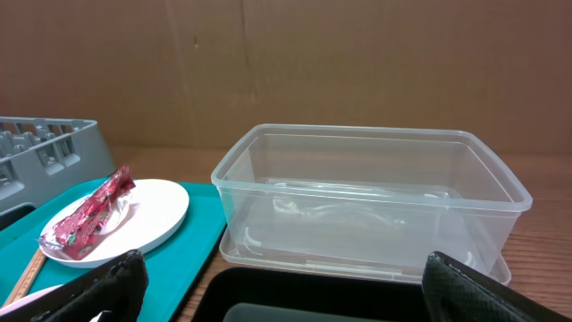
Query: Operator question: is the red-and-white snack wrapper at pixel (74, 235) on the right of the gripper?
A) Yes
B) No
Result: B
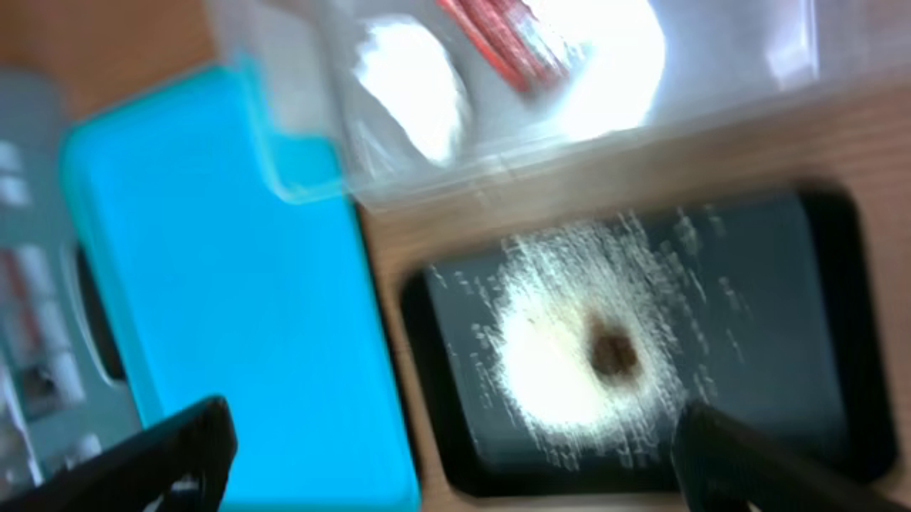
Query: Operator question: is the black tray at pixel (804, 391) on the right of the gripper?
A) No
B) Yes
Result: B
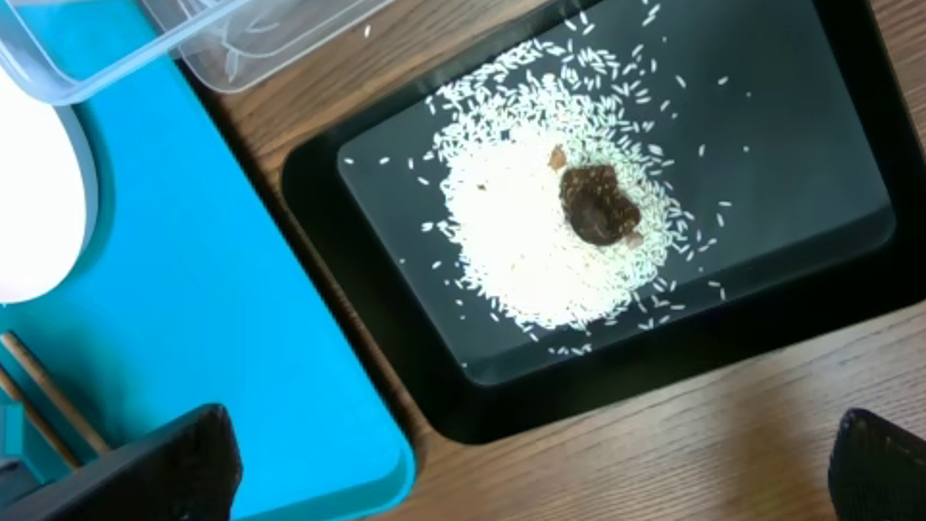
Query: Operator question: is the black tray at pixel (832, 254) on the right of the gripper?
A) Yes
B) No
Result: A
